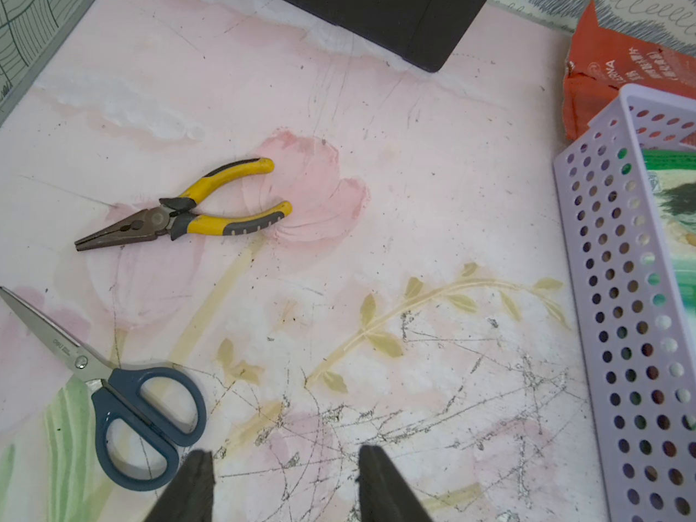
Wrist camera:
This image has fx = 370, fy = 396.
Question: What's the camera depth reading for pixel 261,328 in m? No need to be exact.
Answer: It's 0.27 meters away.

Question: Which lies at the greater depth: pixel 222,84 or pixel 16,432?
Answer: Pixel 222,84 is more distant.

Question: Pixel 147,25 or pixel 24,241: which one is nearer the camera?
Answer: The closer one is pixel 24,241.

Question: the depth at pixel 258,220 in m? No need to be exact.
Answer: Roughly 0.28 meters.

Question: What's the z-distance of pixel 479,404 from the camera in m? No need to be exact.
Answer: 0.30 meters.

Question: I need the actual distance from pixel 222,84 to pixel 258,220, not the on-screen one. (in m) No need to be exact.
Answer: About 0.15 meters.

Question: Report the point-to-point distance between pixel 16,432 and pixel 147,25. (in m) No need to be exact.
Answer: That's roughly 0.35 meters.

